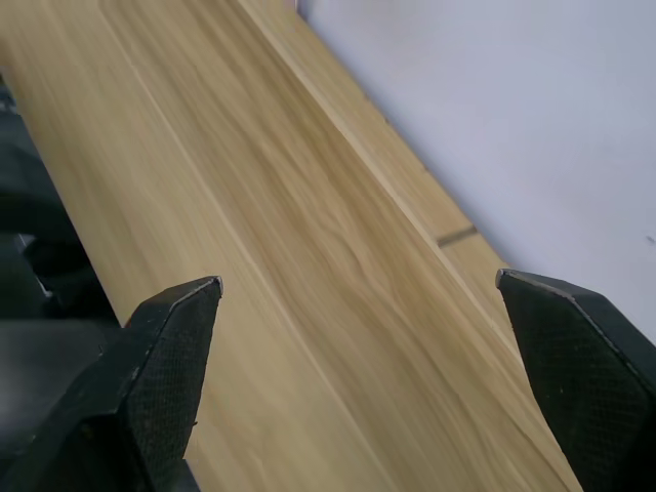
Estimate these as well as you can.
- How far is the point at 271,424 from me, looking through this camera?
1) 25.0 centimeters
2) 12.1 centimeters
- 1) 25.0 centimeters
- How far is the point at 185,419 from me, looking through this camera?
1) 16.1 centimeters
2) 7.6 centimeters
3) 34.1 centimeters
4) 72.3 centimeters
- 2) 7.6 centimeters
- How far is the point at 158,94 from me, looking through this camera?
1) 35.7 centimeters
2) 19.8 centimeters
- 1) 35.7 centimeters
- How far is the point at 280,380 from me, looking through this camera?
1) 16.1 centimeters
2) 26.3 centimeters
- 2) 26.3 centimeters
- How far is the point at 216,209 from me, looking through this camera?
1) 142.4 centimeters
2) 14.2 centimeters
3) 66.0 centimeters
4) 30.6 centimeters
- 4) 30.6 centimeters
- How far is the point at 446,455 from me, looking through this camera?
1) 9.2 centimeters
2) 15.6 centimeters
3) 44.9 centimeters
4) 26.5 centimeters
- 4) 26.5 centimeters
